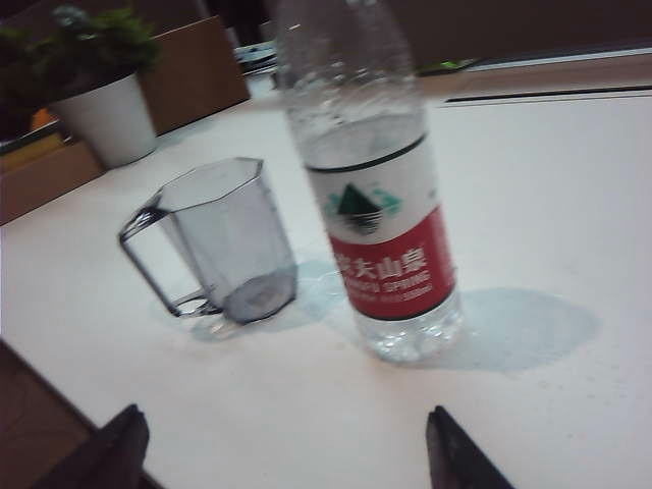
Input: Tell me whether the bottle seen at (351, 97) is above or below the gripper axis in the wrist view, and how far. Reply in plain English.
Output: That's 0.032 meters up, gripper frame.
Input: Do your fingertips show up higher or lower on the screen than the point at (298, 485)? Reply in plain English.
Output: The fingertips are higher in the camera image.
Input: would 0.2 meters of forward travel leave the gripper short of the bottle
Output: No
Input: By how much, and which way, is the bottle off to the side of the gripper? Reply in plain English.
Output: My estimate is 0.014 meters right.
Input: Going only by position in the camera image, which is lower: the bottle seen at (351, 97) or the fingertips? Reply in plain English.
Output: The fingertips are lower in the camera image.
